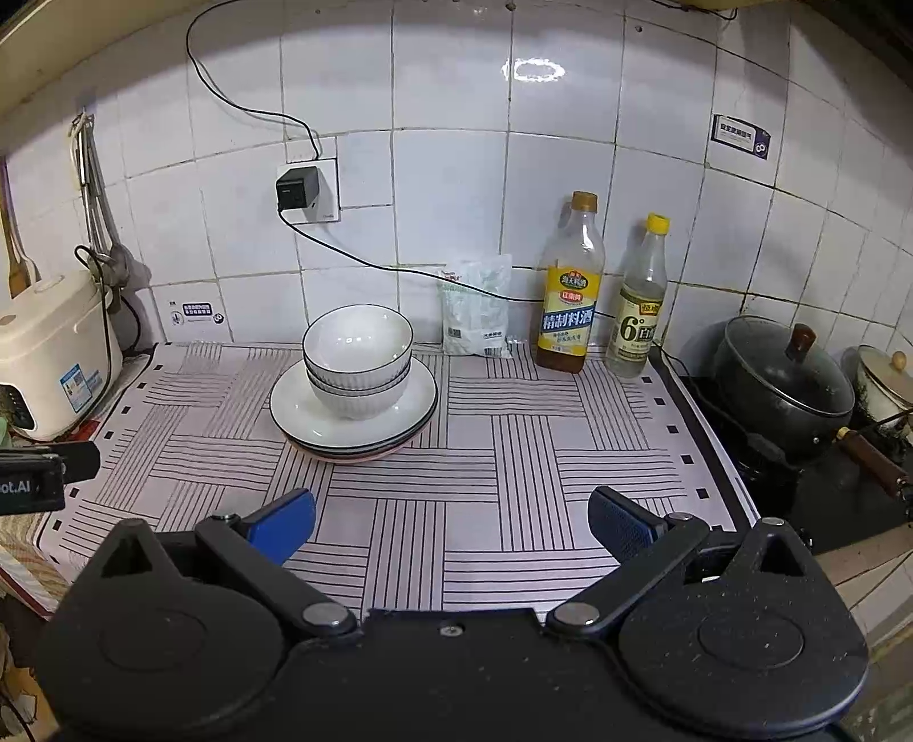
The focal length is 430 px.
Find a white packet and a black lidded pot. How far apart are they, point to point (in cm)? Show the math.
White packet: at (477, 306), depth ≈ 57.8 cm
Black lidded pot: at (782, 377), depth ≈ 47.7 cm
Offset in the image plane ≈ 45.5 cm
Depth offset = 57.8 - 47.7 = 10.1 cm
Straight-line distance = sqrt(offset in the image plane^2 + depth offset^2) = sqrt(45.5^2 + 10.1^2) = 46.6 cm
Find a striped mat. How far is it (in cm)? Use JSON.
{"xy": [514, 434], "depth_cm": 50.6}
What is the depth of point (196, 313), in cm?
62.7
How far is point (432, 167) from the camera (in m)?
0.502
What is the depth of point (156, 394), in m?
0.548
